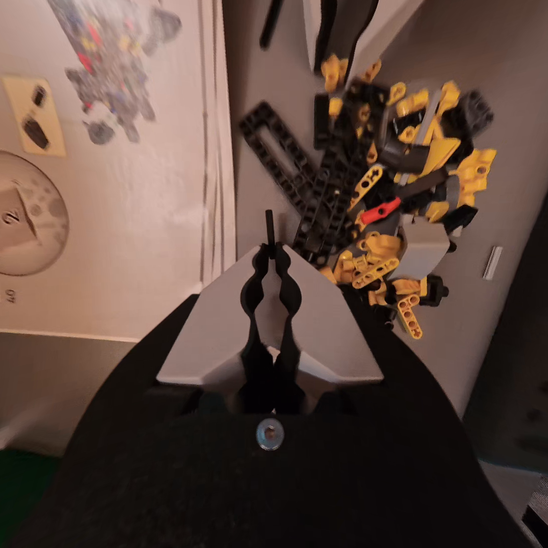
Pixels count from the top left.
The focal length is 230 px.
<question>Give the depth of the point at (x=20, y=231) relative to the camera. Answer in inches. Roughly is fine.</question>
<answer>6 in.</answer>
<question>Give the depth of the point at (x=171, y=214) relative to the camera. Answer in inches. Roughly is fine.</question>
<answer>6 in.</answer>
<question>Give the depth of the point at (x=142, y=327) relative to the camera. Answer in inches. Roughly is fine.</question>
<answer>7 in.</answer>
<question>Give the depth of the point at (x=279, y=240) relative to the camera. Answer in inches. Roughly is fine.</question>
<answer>6 in.</answer>
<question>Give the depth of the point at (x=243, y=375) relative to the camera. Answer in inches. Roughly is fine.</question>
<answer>3 in.</answer>
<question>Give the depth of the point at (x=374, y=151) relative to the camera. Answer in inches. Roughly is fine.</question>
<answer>6 in.</answer>
